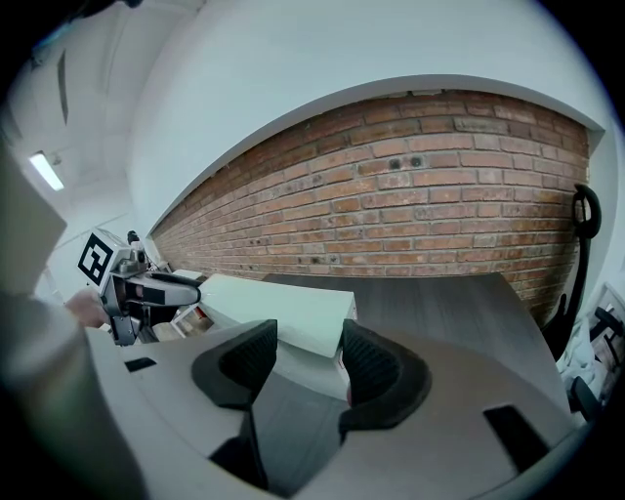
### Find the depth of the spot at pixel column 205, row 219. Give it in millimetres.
Approx. 999 millimetres.

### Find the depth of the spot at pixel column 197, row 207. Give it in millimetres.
Approx. 991 millimetres.

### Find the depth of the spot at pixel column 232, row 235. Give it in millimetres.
Approx. 924 millimetres.

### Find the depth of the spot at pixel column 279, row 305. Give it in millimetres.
Approx. 115 millimetres.

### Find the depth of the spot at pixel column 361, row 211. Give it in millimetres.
Approx. 536 millimetres.

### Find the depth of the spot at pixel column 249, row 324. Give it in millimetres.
Approx. 79 millimetres.

